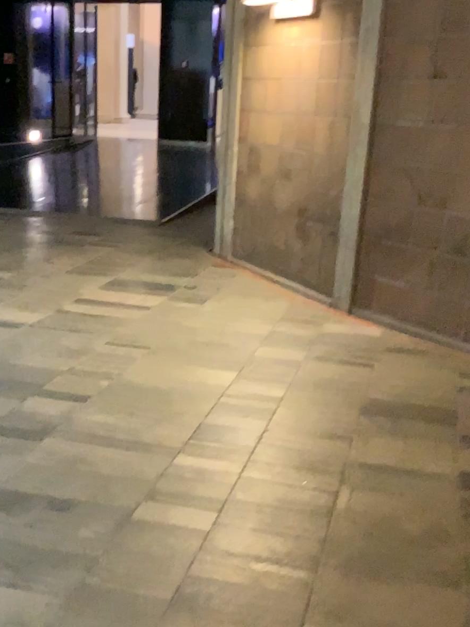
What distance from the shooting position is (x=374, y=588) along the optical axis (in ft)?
9.06

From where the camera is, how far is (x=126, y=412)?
4099 millimetres

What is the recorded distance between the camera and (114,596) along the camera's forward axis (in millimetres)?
2600

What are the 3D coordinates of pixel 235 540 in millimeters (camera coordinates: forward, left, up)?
(3000, 0, -809)

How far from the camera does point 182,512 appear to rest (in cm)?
317

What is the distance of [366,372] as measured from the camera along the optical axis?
498 cm

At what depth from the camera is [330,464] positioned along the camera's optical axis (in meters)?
3.70

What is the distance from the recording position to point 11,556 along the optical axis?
2.78 metres

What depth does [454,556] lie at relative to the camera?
3003 mm

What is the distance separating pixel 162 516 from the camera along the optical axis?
3.13 metres
